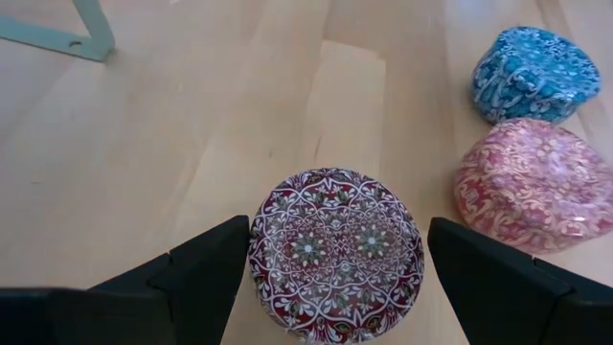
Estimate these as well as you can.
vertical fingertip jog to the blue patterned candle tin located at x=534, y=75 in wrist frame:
up 5.0 cm
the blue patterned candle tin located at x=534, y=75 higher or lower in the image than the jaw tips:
higher
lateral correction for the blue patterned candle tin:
right
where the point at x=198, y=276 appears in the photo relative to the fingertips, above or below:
below
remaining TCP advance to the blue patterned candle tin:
8.2 cm
